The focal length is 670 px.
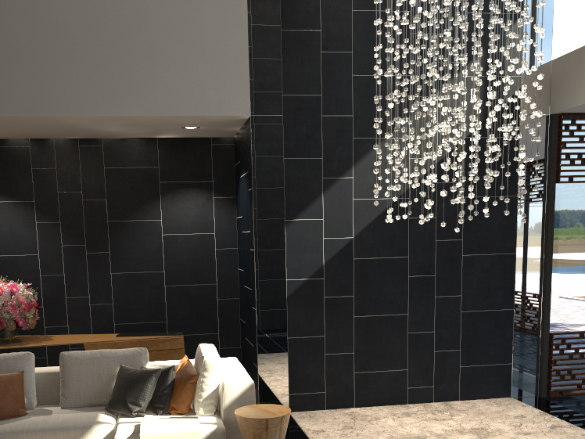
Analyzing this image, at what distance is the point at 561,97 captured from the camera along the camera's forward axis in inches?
268

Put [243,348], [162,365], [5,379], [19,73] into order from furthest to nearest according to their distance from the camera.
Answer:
[243,348] > [19,73] > [162,365] > [5,379]

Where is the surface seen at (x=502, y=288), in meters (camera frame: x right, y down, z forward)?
(2.10, 0.70, 6.86)

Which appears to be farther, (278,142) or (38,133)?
(38,133)

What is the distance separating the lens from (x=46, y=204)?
7236 mm

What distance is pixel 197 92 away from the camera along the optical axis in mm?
6308

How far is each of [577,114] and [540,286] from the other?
167 centimetres

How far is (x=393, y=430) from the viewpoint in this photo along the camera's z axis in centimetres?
572

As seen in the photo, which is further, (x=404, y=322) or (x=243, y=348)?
(x=243, y=348)

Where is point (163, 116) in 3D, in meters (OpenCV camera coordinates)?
(-1.16, -0.90, 6.26)

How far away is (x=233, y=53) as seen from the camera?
251 inches

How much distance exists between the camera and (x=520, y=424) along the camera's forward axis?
5.84m

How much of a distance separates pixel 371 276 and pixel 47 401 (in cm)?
320

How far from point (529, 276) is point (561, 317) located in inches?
22.4

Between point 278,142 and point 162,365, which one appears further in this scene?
point 278,142

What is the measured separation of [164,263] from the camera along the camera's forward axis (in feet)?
24.5

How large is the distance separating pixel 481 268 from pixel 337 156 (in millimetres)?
1820

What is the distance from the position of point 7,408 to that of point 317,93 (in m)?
3.86

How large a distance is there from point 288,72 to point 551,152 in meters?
2.68

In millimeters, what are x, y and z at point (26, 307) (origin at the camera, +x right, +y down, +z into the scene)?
(-2627, 855, 6499)

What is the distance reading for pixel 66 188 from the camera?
7.29 m

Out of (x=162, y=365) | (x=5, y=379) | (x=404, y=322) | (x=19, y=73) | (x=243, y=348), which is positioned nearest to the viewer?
(x=5, y=379)

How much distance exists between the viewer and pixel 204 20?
6.34 metres
